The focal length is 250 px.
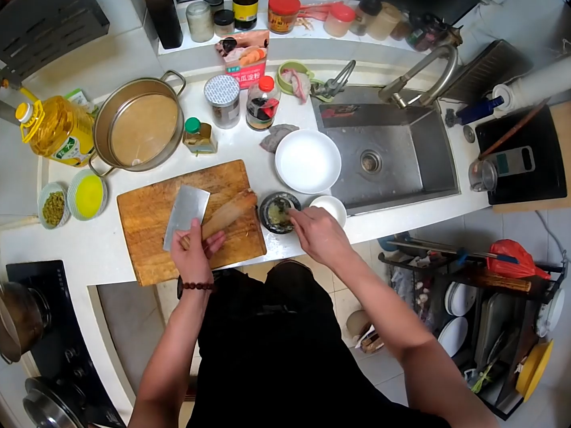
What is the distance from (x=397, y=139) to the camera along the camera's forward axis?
1031 millimetres

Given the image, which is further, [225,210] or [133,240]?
[133,240]

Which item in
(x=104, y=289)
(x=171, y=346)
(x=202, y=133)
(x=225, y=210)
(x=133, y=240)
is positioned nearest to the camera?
(x=171, y=346)

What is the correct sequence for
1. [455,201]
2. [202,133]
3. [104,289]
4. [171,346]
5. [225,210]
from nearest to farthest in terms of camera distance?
[171,346]
[225,210]
[202,133]
[104,289]
[455,201]

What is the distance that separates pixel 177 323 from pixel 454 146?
1.110 m

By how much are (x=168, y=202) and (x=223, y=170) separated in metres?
0.179

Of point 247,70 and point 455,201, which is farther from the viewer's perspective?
point 455,201

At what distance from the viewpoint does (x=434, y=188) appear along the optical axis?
1.019 metres

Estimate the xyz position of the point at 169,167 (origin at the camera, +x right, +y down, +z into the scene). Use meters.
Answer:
(-0.341, -0.138, 0.659)

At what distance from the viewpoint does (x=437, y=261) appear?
4.073ft

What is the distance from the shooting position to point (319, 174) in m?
0.661

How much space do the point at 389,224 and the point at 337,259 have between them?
381 millimetres

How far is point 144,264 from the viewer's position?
607 mm

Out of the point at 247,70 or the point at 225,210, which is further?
the point at 247,70

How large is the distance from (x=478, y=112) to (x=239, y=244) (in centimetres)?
106.0

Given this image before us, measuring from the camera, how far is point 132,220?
601mm

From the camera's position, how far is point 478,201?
837 mm

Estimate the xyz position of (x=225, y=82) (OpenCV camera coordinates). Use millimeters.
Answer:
(-138, -314, 512)

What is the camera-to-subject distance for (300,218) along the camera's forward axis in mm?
464

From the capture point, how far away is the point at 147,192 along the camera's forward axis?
0.610 meters

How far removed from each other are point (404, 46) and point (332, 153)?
19.86 inches

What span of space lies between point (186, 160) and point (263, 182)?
0.779 ft

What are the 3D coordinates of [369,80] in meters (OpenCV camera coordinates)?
(0.313, -0.485, 0.765)
